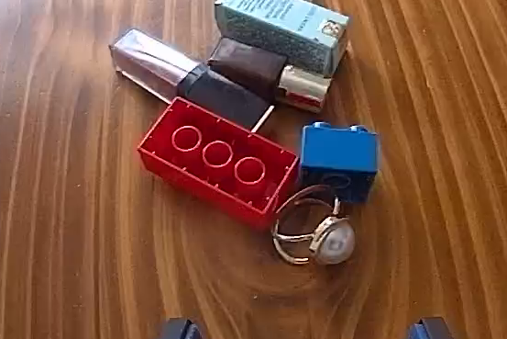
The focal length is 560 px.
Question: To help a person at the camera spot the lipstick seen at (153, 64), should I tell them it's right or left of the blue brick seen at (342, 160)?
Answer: left

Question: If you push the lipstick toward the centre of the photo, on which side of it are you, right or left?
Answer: left

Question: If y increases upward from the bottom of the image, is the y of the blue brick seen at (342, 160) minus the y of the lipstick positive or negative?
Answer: negative

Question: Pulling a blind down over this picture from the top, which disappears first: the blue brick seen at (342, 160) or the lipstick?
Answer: the lipstick

